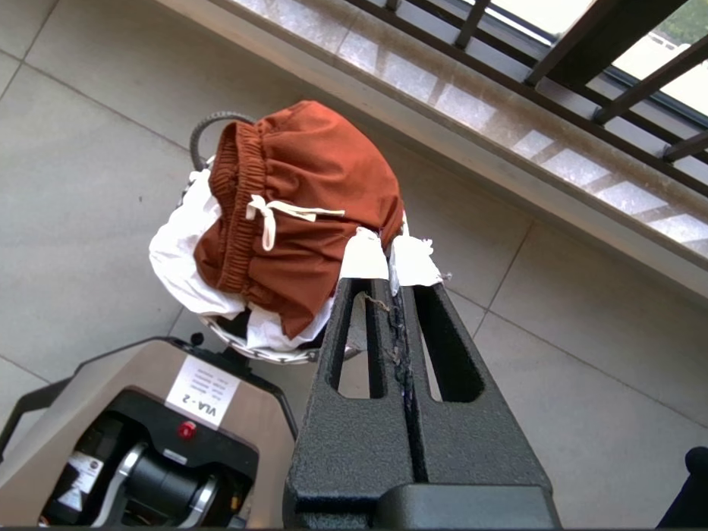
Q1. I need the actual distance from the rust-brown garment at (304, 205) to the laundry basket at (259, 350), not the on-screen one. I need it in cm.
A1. 25.3 cm.

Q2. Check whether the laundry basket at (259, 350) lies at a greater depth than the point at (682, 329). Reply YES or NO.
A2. NO.

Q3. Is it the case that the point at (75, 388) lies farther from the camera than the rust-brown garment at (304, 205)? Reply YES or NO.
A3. YES.

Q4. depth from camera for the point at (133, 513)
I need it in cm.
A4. 85.4 cm.

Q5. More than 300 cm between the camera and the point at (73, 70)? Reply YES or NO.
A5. NO.

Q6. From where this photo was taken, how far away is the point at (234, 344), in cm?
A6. 76.5 cm.

